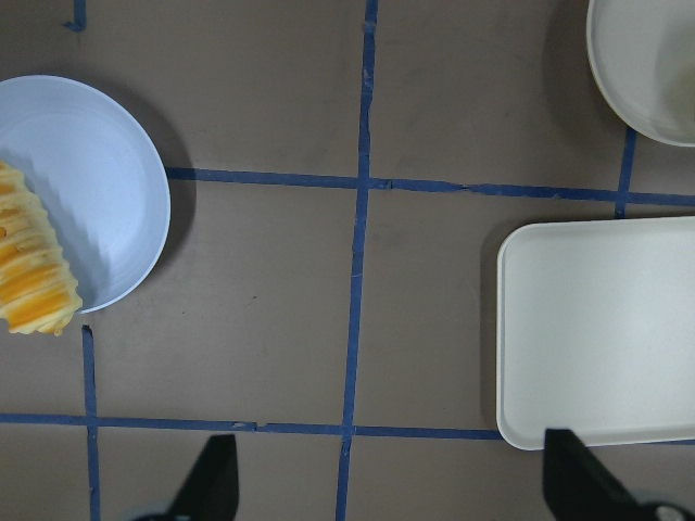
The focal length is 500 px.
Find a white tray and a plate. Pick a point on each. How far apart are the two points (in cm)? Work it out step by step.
White tray: pixel (597, 295), depth: about 47.5 cm
Plate: pixel (88, 157), depth: about 43.7 cm
Difference in the image plane: about 47.8 cm
Depth difference = 47.5 - 43.7 = 3.8 cm
Distance = sqrt(difference in the image plane^2 + depth difference^2) = sqrt(47.8^2 + 3.8^2) = 48.0 cm
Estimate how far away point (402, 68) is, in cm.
43.5
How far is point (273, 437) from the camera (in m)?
0.492
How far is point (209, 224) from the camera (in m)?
0.453
